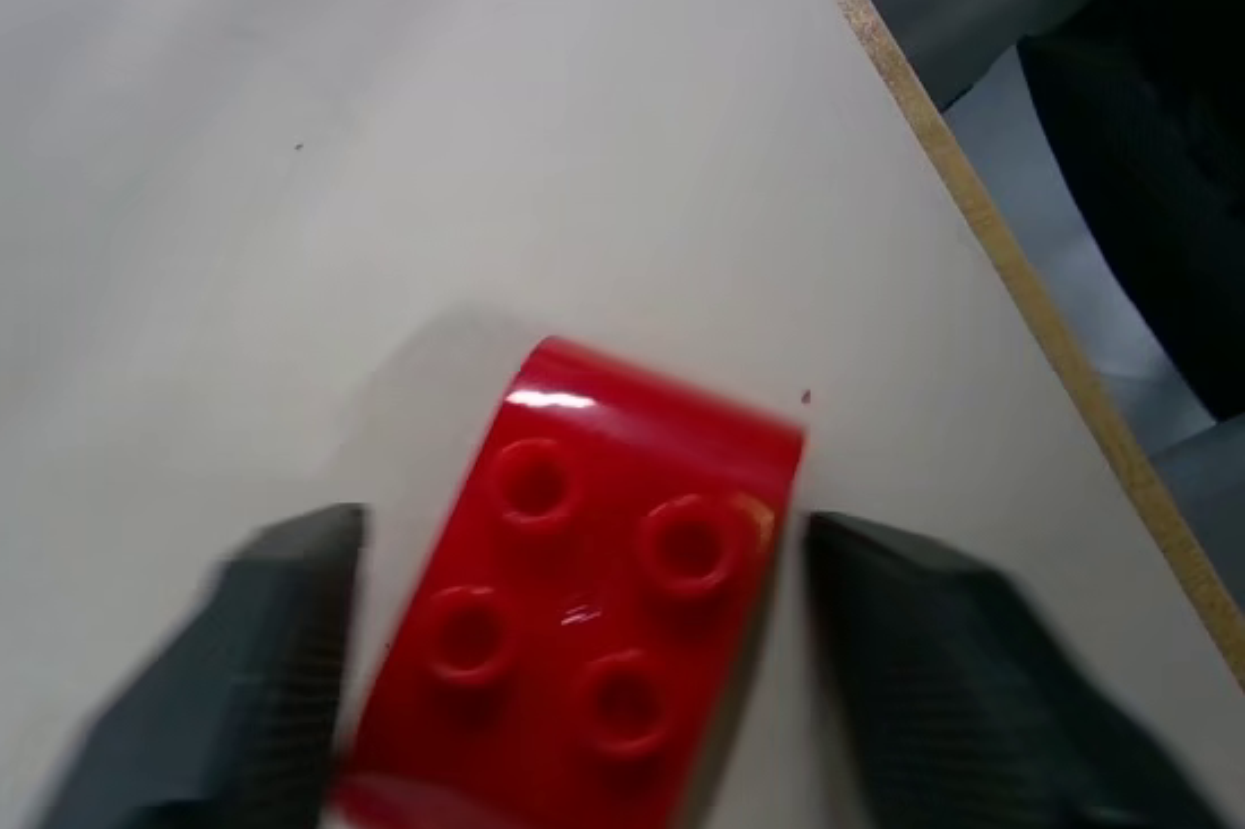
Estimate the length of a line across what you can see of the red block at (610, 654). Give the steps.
Real span ~ 3.2 cm
Endpoints: (418, 581), (722, 697)
Span in pixels = sqrt((722 - 418)**2 + (697 - 581)**2) = 325 px
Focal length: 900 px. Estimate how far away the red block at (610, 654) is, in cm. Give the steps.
Distance = focal length * real span / span in pixels = 900 * 3.2 / 325 = 8.9 cm
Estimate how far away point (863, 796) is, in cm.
8.8
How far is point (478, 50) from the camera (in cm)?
13.0
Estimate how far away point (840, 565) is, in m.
0.093
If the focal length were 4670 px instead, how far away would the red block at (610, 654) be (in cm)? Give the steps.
Distance = focal length * real span / span in pixels = 4670 * 3.2 / 325 = 46.0 cm
